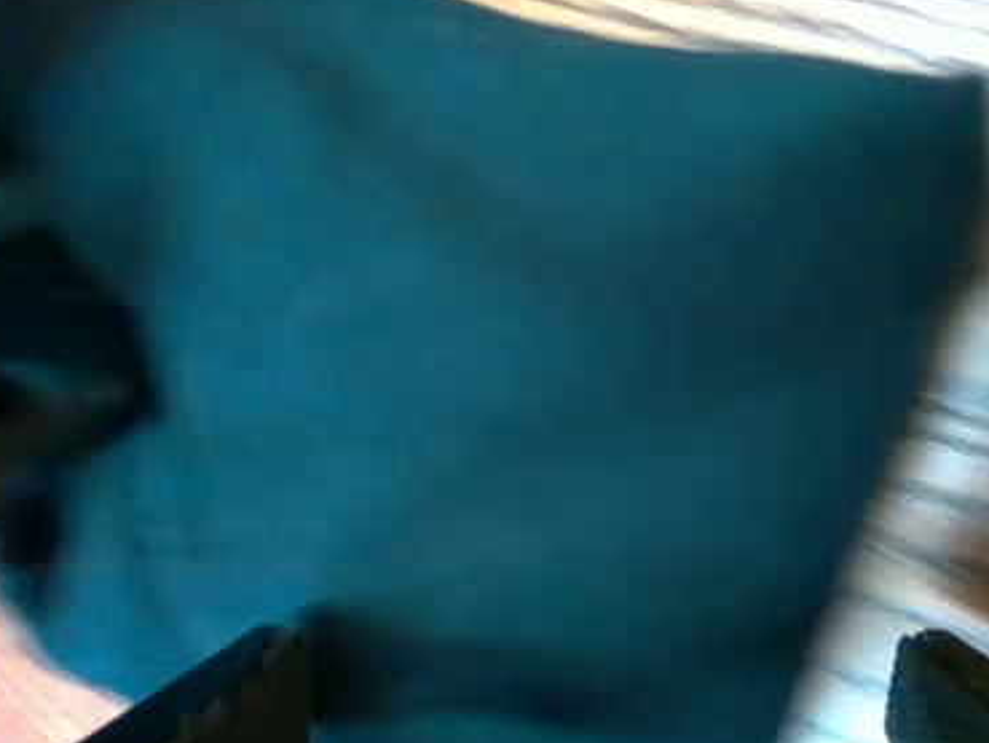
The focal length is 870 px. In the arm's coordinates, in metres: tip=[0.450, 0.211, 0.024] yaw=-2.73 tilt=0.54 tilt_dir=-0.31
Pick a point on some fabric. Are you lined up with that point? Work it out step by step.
Fabric: at (532, 266)
Spot straight below the gripper: (679, 594)
Offset right in the image ≈ -0.023 m
Offset up in the image ≈ 0.045 m
Image right, in the arm's axes = (cos(yaw), sin(yaw)) = (cos(-2.73), sin(-2.73)) = (-0.916, -0.400)
Image up, in the arm's axes = (-sin(yaw), cos(yaw)) = (0.400, -0.916)
Move = offset right · image right + offset up · image up = -0.023 · (-0.916, -0.400) + 0.045 · (0.400, -0.916) = (0.039, -0.032) m
Goal = tip + move = (0.450, 0.211) + (0.039, -0.032) = (0.489, 0.179) m
Length of the move = √(0.039² + (-0.032)²) = 0.050 m
Lined up (within 0.02 m)? 0.050 ≥ 0.02, so no
